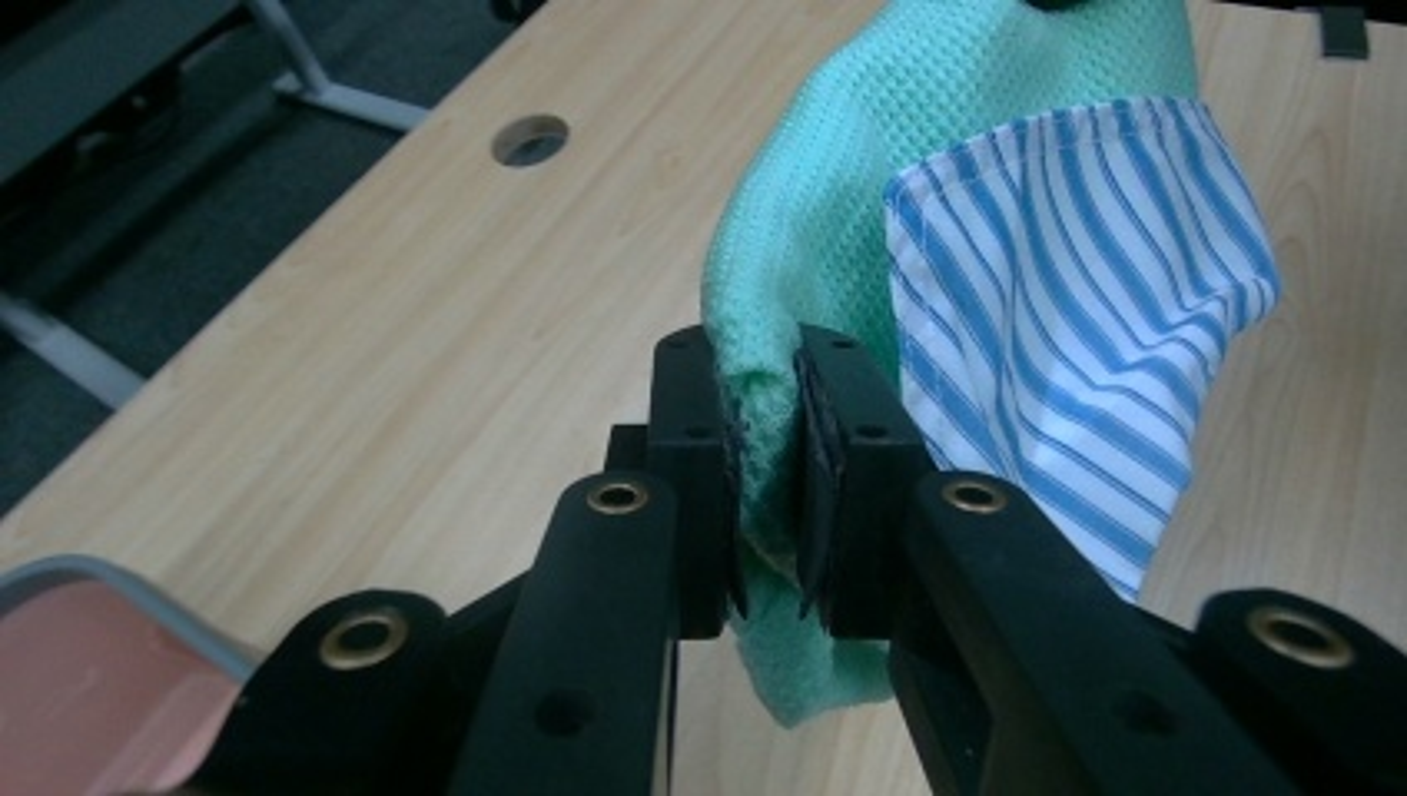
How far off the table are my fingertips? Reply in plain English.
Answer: The fingertips are 7.0 inches off the table.
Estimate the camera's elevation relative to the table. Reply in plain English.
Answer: The camera is 10.8 inches above the table.
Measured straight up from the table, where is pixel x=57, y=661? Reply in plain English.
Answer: Pixel x=57, y=661 is 2.2 inches above the table.
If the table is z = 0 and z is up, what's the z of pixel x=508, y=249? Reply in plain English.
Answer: Measured up from the table, pixel x=508, y=249 is at 0.0 inches.
